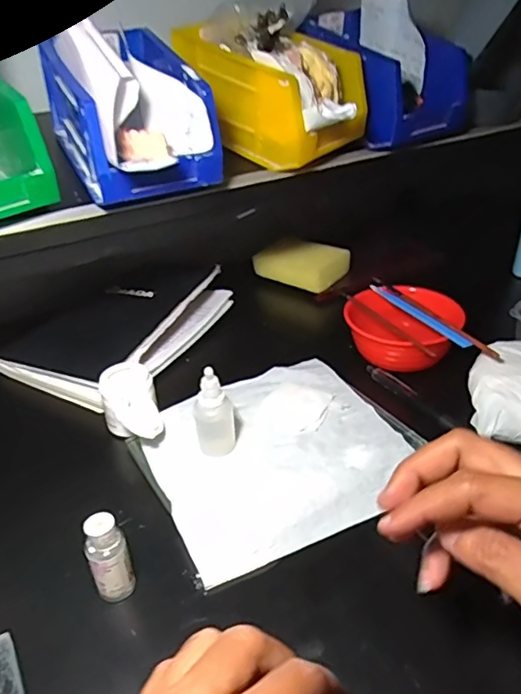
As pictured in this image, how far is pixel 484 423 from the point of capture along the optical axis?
1.440 ft

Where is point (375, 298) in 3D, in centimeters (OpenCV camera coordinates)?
(12.0, -5.1, 57.5)

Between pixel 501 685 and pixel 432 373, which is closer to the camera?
pixel 501 685

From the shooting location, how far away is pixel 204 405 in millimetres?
417

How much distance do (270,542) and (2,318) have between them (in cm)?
42.2

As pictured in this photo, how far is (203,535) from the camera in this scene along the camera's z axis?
0.372m

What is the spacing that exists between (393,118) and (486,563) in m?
0.403

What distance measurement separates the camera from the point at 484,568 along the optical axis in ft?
0.828

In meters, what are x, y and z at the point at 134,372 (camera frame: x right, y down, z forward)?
(-0.107, 0.022, 0.467)

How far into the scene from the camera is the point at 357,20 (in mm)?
598

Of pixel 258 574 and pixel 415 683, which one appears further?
pixel 258 574

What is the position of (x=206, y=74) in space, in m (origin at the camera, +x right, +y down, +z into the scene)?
(-0.049, -0.247, 0.499)

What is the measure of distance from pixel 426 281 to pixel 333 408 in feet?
1.024

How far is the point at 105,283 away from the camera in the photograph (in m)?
0.627

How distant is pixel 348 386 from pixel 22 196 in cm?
30.7

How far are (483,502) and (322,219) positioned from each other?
1.703 feet

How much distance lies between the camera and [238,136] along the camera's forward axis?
51.1 centimetres

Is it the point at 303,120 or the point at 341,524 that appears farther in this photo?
the point at 303,120

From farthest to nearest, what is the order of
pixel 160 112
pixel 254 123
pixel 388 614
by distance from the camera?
pixel 254 123
pixel 160 112
pixel 388 614

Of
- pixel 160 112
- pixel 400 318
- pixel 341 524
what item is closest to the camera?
pixel 341 524

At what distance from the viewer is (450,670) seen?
30.2 cm

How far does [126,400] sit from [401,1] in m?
0.465

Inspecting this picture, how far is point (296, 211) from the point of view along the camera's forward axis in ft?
2.334
